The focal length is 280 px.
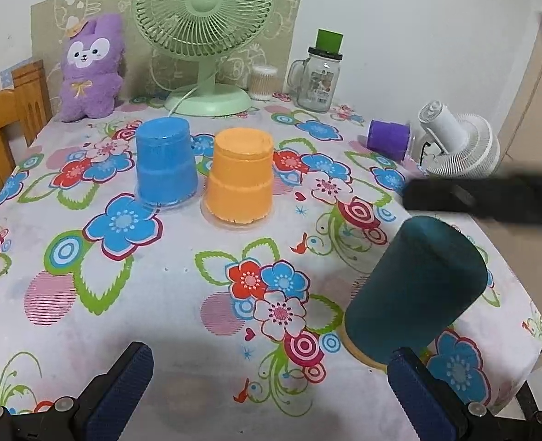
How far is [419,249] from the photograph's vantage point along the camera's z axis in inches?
5.28

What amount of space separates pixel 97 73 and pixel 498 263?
0.74m

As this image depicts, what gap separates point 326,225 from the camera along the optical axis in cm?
30.0

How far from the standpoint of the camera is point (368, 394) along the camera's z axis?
16.8 centimetres

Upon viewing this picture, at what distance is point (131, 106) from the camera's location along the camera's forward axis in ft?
1.65

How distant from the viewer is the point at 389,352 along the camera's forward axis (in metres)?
0.17

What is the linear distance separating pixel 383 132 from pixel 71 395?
53.3 centimetres

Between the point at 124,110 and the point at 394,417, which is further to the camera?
the point at 124,110

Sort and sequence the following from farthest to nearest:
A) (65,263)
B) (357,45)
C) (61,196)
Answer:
(357,45) > (61,196) > (65,263)

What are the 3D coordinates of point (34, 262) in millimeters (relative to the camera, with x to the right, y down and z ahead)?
(-230, 30, 202)

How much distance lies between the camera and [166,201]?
0.27 meters

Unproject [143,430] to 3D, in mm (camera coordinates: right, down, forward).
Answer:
(-81, 128, 127)

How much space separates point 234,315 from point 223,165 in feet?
0.41

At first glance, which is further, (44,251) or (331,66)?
(331,66)

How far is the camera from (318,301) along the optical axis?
0.23 meters

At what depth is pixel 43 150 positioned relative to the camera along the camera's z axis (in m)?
0.35

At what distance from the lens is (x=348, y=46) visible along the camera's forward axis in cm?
63.2

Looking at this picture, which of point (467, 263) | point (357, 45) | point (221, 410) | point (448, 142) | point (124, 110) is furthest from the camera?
point (448, 142)

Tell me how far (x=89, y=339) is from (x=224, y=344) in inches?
4.11

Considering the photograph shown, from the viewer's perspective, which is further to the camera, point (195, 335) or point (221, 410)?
point (195, 335)

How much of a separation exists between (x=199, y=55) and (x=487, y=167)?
30.81 inches

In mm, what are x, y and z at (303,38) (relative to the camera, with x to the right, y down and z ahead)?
(79, -452, 592)

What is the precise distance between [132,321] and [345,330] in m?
0.17
